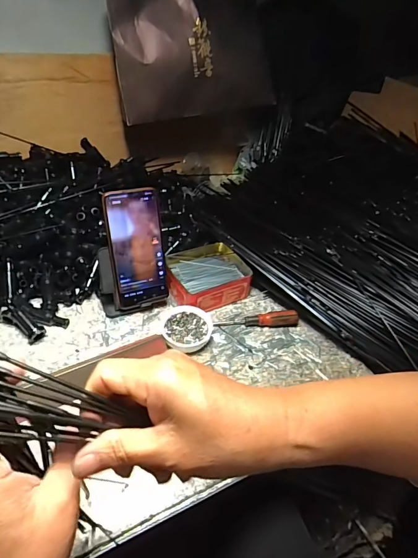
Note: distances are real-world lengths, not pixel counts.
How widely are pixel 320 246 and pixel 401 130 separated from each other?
0.357 meters

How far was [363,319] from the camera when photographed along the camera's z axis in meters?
0.530

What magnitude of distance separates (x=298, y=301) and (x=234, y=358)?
0.424 ft

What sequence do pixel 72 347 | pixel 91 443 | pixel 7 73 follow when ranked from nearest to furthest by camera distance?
pixel 91 443
pixel 72 347
pixel 7 73

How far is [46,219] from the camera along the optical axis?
23.74 inches

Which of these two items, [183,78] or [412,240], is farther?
[183,78]

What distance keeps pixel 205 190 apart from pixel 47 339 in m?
0.410

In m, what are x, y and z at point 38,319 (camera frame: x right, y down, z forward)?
(-0.242, 0.058, 0.542)

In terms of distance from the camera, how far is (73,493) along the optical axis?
221 millimetres

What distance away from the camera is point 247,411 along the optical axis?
0.699 feet

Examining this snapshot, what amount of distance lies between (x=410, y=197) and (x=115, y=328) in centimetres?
48.9

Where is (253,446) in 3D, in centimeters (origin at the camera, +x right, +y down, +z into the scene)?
(2.4, 9.1, 20.6)

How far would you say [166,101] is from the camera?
0.661m

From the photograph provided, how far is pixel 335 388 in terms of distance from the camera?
0.243 meters

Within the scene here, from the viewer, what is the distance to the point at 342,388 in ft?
0.801

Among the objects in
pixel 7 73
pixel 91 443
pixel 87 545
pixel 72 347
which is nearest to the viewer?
pixel 91 443

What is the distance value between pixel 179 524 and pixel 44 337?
13.33 inches

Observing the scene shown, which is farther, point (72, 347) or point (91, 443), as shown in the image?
point (72, 347)

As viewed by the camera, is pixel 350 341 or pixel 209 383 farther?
pixel 350 341

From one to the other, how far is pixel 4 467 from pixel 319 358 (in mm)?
444

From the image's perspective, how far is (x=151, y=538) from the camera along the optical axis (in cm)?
55.5

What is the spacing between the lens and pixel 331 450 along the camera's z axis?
0.218 m

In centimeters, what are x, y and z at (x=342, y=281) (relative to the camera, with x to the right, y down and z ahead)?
(19.6, 0.4, 56.0)
